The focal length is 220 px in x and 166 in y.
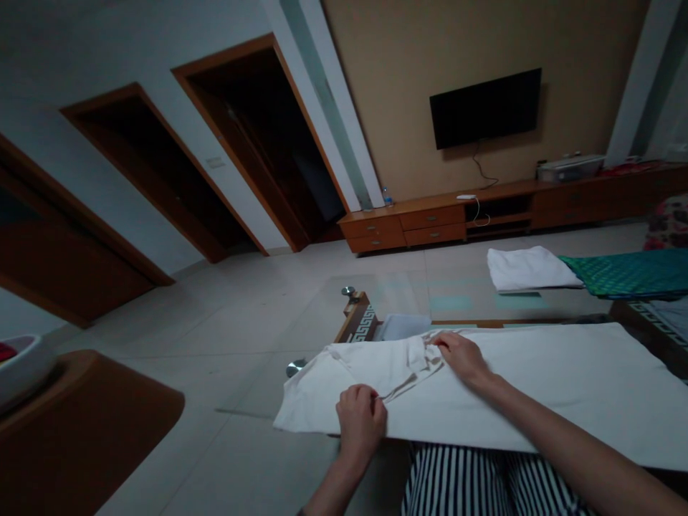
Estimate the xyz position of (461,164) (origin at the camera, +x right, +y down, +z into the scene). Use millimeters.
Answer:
(999, -1060, 1775)

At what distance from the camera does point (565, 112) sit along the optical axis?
1350mm

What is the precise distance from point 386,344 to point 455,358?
185mm

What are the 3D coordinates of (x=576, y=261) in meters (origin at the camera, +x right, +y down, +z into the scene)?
(0.696, 0.013, 0.543)

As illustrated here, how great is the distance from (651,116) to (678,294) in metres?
1.953

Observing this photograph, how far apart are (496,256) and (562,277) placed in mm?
219

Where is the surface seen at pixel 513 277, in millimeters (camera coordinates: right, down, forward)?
(479, 74, 545)

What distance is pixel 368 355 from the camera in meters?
0.504

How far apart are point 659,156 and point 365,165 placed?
206.0cm

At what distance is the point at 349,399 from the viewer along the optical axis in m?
0.388

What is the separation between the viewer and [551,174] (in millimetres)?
1420

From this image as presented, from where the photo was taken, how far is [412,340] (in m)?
0.485

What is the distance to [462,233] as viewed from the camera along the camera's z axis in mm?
1689

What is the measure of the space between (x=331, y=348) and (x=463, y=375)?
12.67 inches

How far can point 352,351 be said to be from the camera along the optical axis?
21.10 inches

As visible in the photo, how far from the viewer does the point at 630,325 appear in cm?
50.0

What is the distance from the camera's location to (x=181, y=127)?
224.8 centimetres

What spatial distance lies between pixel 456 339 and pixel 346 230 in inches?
66.42
